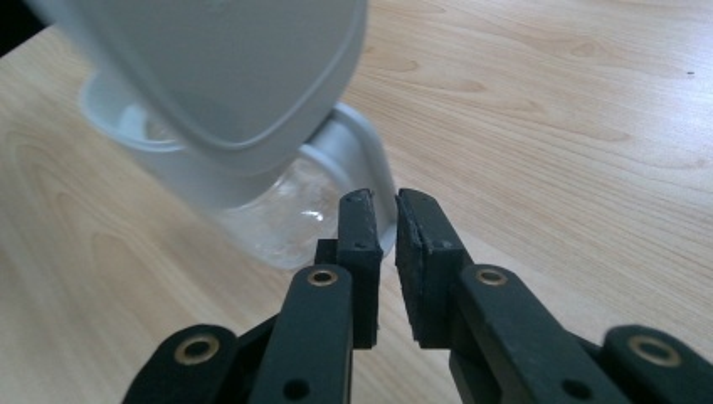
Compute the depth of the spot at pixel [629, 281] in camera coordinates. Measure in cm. 15.7 centimetres
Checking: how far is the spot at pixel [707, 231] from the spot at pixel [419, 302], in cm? 16.5 centimetres
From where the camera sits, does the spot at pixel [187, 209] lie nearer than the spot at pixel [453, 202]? No
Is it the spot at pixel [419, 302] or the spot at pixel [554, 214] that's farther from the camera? The spot at pixel [554, 214]
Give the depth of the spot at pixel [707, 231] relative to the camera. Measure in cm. 16.1 centimetres
